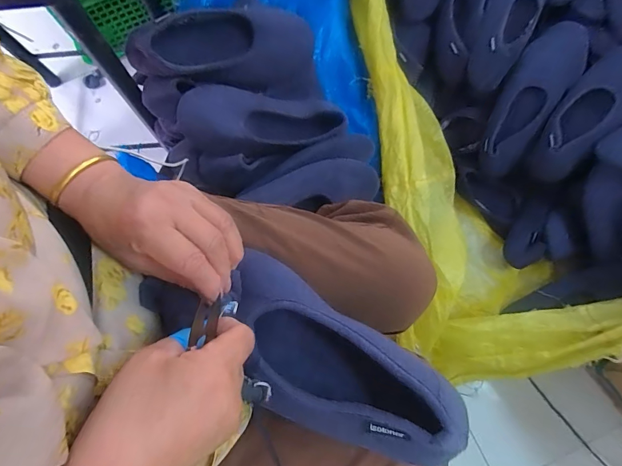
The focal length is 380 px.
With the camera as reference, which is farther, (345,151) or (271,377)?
(345,151)

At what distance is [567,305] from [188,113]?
72.4cm

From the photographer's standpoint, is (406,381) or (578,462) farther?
(578,462)

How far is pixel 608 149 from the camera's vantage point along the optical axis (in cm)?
68.3

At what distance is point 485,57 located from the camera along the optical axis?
722mm

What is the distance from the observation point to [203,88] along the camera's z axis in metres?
0.54

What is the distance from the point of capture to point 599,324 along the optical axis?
657mm

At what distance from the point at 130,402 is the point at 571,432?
880 millimetres

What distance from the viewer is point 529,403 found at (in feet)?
2.51

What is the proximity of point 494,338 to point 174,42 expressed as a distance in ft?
2.33

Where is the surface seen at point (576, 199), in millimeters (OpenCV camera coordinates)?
(519, -65, 751)

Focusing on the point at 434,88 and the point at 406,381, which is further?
the point at 434,88

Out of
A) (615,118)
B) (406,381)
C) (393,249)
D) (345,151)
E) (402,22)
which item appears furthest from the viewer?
(402,22)

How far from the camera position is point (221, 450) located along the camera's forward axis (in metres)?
0.29

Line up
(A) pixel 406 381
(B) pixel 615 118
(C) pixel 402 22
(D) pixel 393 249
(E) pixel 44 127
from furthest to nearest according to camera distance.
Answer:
(C) pixel 402 22, (B) pixel 615 118, (D) pixel 393 249, (E) pixel 44 127, (A) pixel 406 381

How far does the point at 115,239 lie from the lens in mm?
261

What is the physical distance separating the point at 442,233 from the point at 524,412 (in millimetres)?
415

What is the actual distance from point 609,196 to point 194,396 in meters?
0.82

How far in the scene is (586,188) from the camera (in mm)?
736

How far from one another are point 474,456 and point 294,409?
65.8 cm

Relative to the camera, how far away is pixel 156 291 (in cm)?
30.4

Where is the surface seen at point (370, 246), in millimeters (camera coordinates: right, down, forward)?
(54, 13, 350)

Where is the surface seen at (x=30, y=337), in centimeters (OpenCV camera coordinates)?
(-12.8, 4.8, 16.8)
